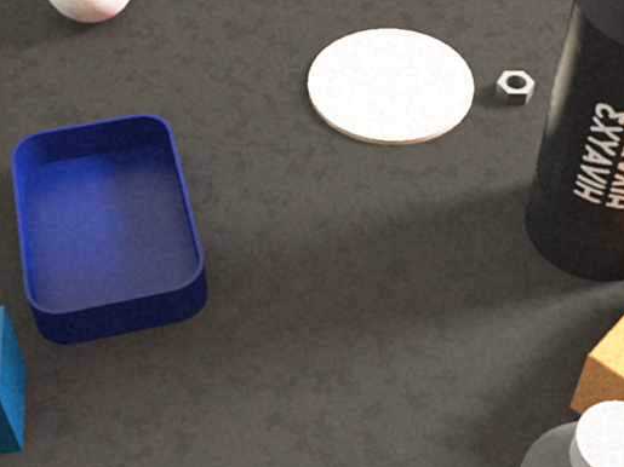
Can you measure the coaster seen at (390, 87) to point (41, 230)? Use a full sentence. A straight line from the coaster seen at (390, 87) to point (41, 230) would be 22.1 cm long.
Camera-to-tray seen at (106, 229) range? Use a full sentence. Relative to the camera, the tray seen at (106, 229) sits at a depth of 56.6 cm.
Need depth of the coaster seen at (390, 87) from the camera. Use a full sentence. From where the picture was taken, the coaster seen at (390, 87) is about 63.6 cm away.
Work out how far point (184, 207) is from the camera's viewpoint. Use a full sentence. In this image, the depth of point (184, 207) is roughly 57.1 cm.
